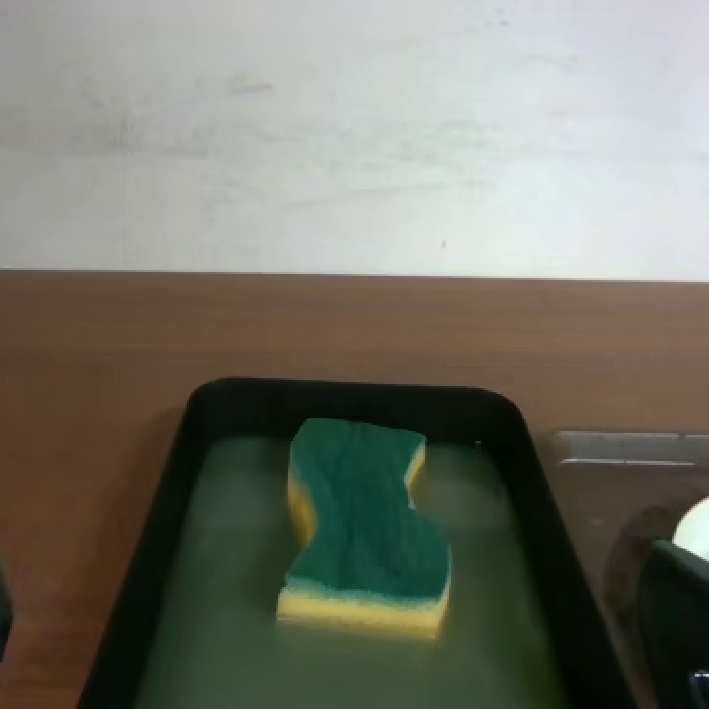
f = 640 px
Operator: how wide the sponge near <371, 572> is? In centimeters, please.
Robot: 7.2
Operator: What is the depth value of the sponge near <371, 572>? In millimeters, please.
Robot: 267
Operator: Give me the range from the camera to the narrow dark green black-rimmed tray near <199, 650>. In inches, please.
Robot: 10.3
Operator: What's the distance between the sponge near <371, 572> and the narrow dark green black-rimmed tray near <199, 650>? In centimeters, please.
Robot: 7.7
